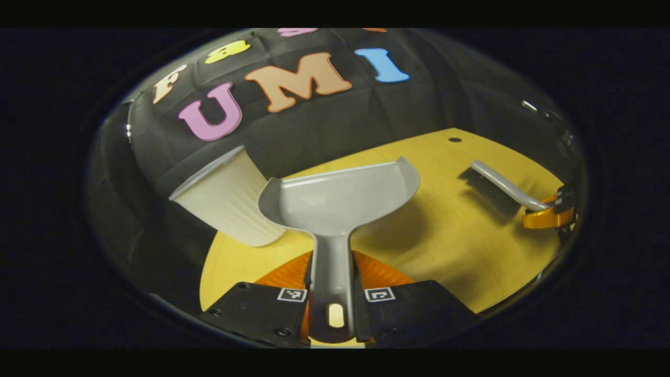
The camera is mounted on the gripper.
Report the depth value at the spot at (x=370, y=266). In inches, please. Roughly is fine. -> About 4in.
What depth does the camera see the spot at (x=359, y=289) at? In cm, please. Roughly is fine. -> About 7cm.
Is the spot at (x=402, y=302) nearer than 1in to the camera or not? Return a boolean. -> False
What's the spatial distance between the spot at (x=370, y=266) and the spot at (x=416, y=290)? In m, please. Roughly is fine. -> About 0.05m.
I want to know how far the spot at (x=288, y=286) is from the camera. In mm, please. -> About 80mm.
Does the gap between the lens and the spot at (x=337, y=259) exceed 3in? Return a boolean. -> True
